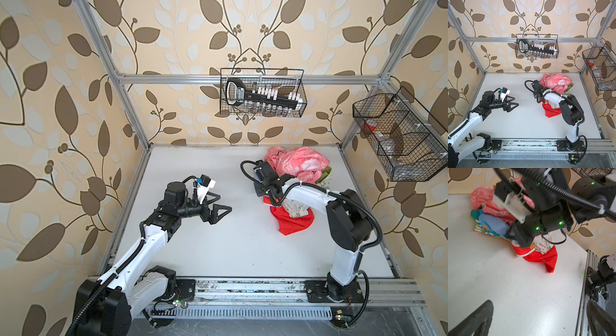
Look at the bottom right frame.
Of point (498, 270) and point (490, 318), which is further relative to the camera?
point (498, 270)

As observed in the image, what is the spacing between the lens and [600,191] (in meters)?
0.16

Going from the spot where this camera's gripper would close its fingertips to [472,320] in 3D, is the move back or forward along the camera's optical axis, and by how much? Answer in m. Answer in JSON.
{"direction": "back", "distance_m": 0.022}

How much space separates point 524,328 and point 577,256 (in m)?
0.47

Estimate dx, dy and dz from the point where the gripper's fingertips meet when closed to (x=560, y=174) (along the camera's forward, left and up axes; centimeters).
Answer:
(7.3, -4.5, 18.3)

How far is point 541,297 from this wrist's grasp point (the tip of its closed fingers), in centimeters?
24.4

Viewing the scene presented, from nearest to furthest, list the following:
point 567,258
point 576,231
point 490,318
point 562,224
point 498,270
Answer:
point 490,318
point 562,224
point 498,270
point 567,258
point 576,231

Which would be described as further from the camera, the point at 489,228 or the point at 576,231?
the point at 576,231

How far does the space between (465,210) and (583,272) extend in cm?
62.8

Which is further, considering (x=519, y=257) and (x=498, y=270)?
(x=519, y=257)

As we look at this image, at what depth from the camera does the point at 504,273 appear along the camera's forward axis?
1.042ft

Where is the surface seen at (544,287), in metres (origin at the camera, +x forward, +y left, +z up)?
(0.345, -0.048, -0.122)

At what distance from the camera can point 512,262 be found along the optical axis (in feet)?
1.16

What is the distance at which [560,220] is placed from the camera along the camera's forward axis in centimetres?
21.0

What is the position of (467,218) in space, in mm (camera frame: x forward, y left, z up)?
(390, 249, 120)

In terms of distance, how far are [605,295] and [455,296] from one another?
606 mm

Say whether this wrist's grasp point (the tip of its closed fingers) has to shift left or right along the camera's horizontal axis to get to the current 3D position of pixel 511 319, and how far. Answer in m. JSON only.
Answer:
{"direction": "left", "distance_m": 0.060}

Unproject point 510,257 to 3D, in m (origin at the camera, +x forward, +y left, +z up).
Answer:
(0.361, 0.079, -0.020)

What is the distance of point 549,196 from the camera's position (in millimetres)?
173

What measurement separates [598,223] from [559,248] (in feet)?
1.14

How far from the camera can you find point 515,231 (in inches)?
9.82

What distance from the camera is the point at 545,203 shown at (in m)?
0.18

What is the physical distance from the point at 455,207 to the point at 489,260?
0.26 metres

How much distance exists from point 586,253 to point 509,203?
0.62 meters

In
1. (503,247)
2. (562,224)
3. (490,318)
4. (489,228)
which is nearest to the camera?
(490,318)

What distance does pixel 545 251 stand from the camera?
0.44m

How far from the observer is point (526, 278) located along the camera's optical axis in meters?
0.34
